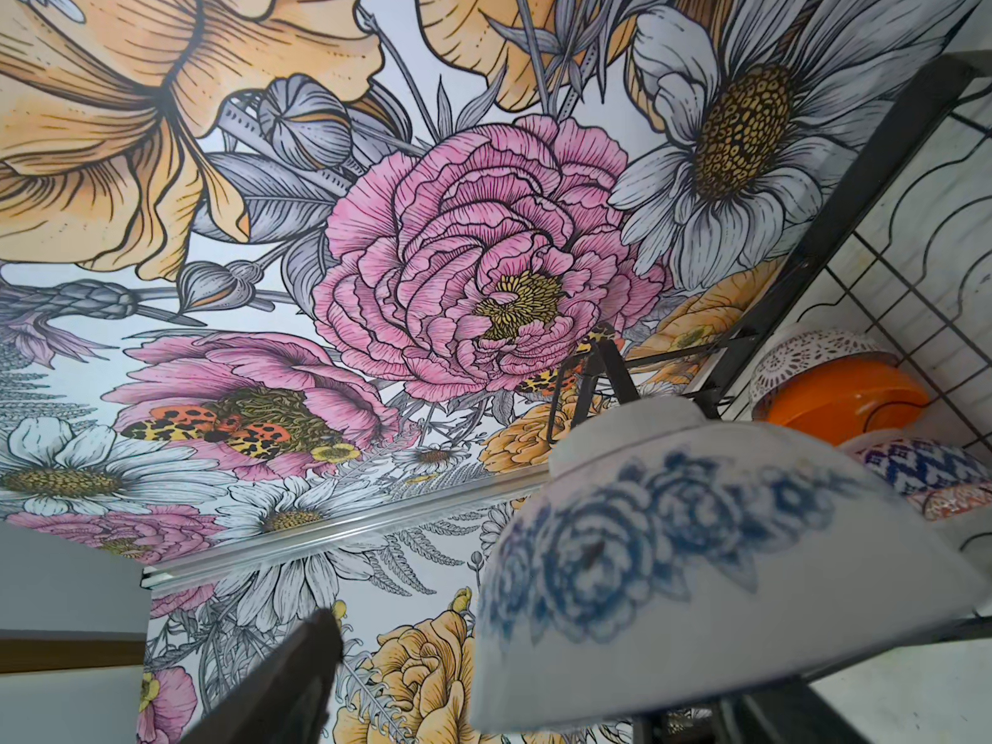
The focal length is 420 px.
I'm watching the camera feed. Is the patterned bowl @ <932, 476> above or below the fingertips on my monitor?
above
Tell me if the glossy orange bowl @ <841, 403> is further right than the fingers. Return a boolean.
true
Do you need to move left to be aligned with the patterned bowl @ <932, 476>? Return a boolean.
false
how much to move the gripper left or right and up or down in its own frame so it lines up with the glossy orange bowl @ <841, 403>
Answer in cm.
right: 24.8 centimeters, down: 6.4 centimeters
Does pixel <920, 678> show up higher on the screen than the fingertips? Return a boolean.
false
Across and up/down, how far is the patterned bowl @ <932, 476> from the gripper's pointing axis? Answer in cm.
right: 27.7 centimeters, down: 8.5 centimeters
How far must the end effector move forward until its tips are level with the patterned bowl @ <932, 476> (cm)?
about 16.0 centimeters
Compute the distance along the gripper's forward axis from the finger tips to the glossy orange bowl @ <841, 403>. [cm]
about 21.7 centimeters
